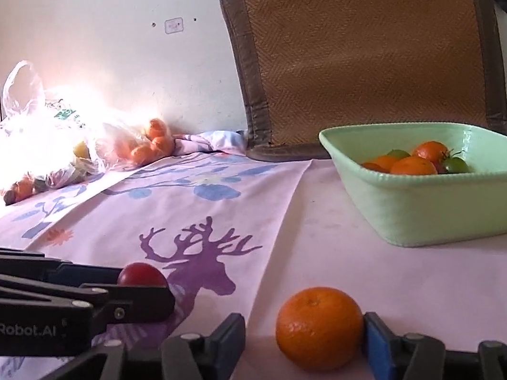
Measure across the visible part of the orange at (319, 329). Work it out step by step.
Real size ≈ 3.5 cm
Edges: (319, 287), (319, 371)
Apparent size = 371 - 287 = 84 px
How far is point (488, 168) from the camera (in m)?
0.303
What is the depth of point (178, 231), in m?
0.272
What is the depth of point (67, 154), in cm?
46.4
